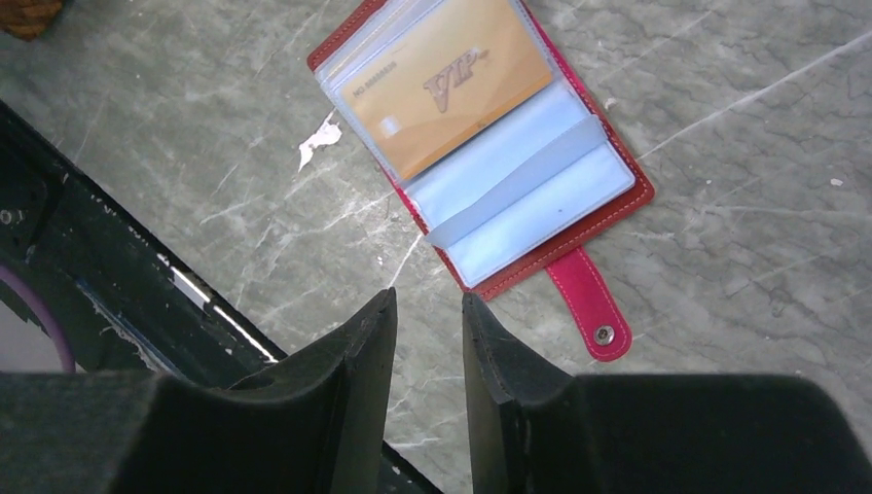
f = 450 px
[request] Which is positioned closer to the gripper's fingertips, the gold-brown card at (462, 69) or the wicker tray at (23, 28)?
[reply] the gold-brown card
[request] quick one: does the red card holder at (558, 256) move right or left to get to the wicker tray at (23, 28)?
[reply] left
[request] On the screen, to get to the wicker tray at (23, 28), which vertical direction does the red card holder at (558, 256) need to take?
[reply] up
